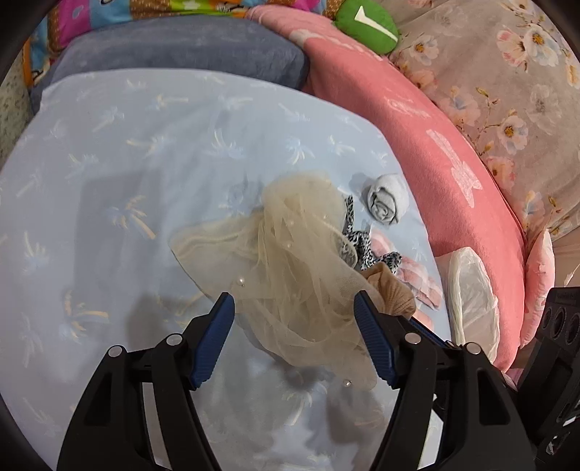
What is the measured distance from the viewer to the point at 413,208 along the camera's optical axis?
0.326m

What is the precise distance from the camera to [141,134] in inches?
7.09

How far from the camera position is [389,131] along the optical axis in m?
0.420

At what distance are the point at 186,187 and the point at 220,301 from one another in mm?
126

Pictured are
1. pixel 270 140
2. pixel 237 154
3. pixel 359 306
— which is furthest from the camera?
pixel 270 140

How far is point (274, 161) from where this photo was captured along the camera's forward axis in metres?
0.236

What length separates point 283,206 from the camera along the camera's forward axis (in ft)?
0.613

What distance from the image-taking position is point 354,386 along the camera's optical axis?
0.548ft

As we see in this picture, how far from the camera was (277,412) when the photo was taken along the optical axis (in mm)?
134

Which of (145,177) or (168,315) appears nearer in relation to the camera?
(168,315)

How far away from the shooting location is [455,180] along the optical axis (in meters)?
0.377

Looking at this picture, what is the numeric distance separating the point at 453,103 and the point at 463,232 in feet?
2.586

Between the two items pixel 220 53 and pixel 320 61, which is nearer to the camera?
pixel 220 53

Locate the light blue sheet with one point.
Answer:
(108, 163)

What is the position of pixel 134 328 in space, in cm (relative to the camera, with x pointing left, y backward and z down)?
(11.5, -12.0, 6.6)

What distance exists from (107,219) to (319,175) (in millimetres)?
228

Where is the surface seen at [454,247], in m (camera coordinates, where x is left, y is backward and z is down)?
(-0.345, -0.393, 0.023)
